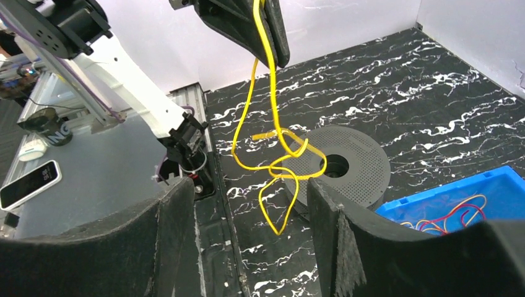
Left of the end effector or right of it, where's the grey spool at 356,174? I'd say right.
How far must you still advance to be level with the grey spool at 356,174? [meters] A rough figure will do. 0.20 m ahead.
